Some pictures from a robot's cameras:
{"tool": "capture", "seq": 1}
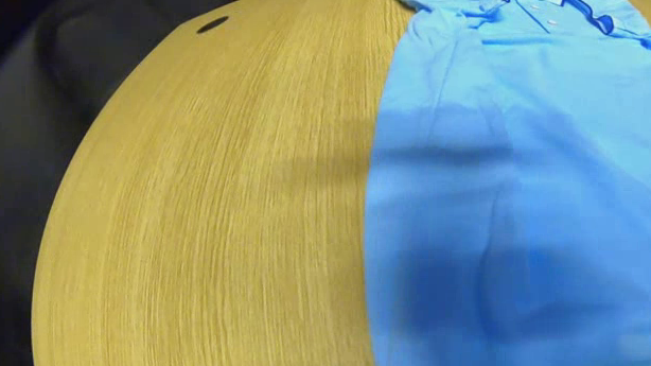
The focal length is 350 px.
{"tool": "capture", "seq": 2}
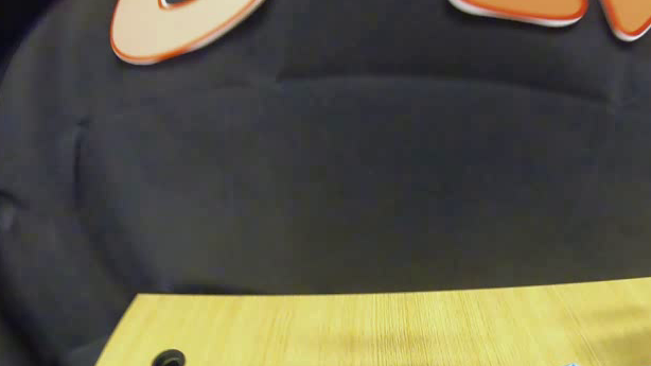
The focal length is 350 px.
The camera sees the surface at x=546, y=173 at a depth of 292 mm.
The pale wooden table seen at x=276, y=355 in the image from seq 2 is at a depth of 359 mm.
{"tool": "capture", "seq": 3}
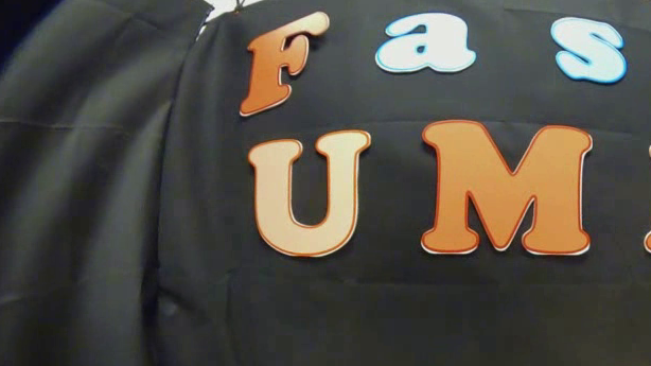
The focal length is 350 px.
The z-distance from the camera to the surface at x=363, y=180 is 717 mm.
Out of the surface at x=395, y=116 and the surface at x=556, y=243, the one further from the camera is the surface at x=395, y=116.
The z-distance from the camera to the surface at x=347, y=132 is 743 mm.
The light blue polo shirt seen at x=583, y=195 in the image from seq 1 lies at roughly 142 mm from the camera.
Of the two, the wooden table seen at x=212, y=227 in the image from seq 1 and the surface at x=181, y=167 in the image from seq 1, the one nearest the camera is the wooden table seen at x=212, y=227 in the image from seq 1.
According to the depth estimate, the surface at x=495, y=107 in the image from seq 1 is 194 mm from the camera.
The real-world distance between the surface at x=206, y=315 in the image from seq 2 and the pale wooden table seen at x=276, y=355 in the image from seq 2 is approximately 150 mm.
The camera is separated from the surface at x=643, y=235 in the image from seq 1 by 116 mm.
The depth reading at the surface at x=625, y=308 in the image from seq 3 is 491 mm.
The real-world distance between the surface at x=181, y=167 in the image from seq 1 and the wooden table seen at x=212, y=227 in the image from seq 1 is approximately 80 mm.
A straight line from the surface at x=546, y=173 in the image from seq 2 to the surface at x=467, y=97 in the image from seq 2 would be 125 mm long.
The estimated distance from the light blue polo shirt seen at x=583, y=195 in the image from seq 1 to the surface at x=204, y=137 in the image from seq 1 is 273 mm.
